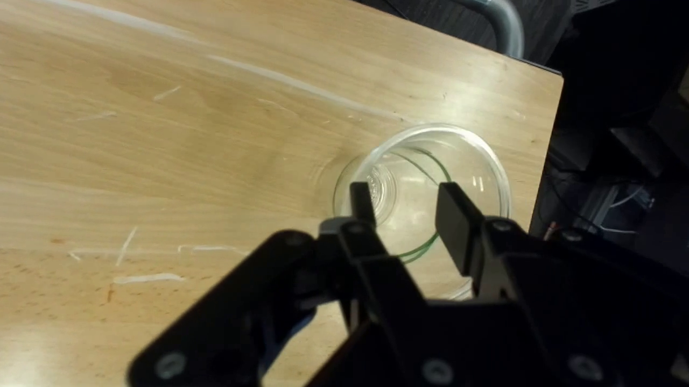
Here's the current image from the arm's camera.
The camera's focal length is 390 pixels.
**Could you tell me how far apart the spot at (46, 158) and the spot at (380, 122) really are, in millimeters?**
228 mm

**Which lies at a shorter distance from the camera: the table at (162, 162) or the spot at (380, 122)?**
The table at (162, 162)

**I'd like the distance from the camera to the spot at (251, 234). Answer in millimeters.**
290 mm

**Depth reading at the spot at (271, 239), in millimeters?**
117 mm

**Which object, the spot at (519, 203) or the spot at (95, 19), has more distance to the camera?**
The spot at (519, 203)

**Could you estimate how far the spot at (78, 62) is from the camera, in millimeters?**
248 mm

